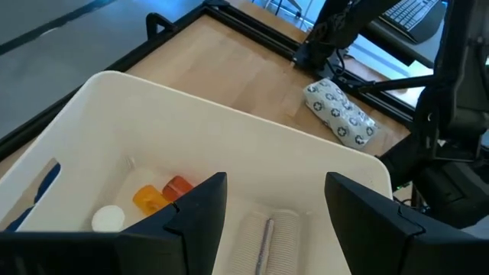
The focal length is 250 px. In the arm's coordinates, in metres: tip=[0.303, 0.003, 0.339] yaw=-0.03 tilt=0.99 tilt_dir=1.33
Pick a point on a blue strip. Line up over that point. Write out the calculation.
Blue strip: at (42, 186)
Spot straight below the gripper: (189, 274)
Gap right in the picture: about -0.160 m
Gap up in the picture: about 0.048 m
Picture right, in the arm's axes = (cos(yaw), sin(yaw)) = (cos(-0.03), sin(-0.03)) = (1.000, -0.030)
Picture up, in the arm's axes = (-sin(yaw), cos(yaw)) = (0.030, 1.000)
Move = gap right * picture right + gap up * picture up = -0.160 * (1.000, -0.030) + 0.048 * (0.030, 1.000) = (-0.159, 0.053) m
Goal = tip + move = (0.303, 0.003) + (-0.159, 0.053) = (0.144, 0.056) m
Distance to move = sqrt((-0.159)^2 + 0.053^2) = 0.168 m
Lined up before the move (within 0.02 m)? 0.168 >= 0.02, so no
